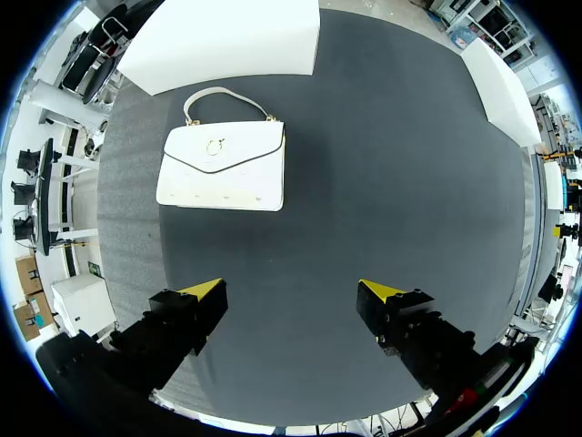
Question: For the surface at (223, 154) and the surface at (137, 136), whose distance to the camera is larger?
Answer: The surface at (137, 136)

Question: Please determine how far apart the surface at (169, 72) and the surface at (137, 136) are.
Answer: 170 millimeters

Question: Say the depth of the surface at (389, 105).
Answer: 307 millimeters

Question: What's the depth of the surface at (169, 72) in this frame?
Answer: 235 millimeters

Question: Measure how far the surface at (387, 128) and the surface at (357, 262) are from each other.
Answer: 259 millimeters

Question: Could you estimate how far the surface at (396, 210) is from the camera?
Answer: 314 millimeters

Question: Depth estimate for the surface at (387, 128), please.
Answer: 309 millimeters

